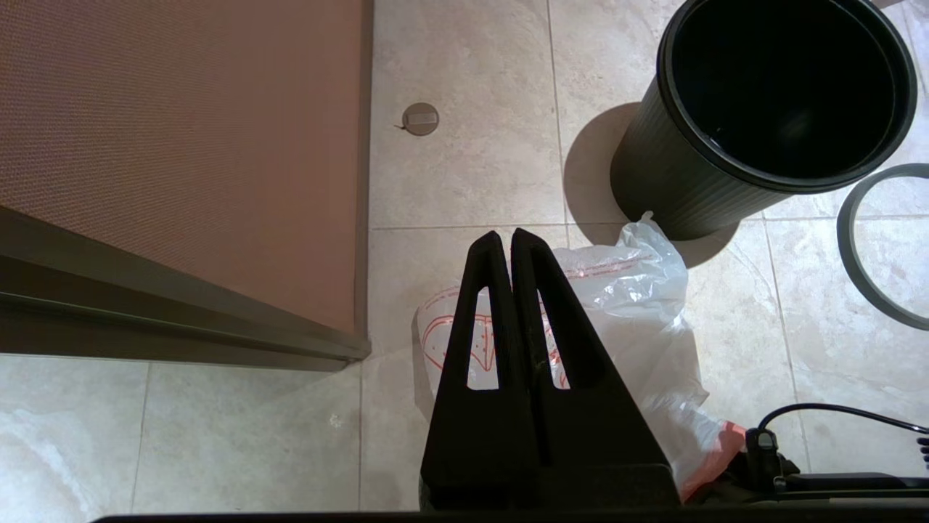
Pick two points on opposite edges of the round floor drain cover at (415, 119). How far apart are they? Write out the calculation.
Real size ≈ 5.6 cm
Endpoints: (403, 119), (438, 119)
Apparent size = 438 − 403 = 35 px
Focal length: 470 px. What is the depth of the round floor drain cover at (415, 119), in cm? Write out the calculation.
Distance = focal length × real size ÷ apparent size = 470 × 5.6 ÷ 35 = 75.2 cm
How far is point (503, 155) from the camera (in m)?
0.73
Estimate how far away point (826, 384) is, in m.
0.65
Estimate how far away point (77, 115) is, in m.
0.18
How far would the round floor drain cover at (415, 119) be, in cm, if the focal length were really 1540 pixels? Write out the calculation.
Distance = focal length × real size ÷ apparent size = 1540 × 5.6 ÷ 35 = 246.4 cm
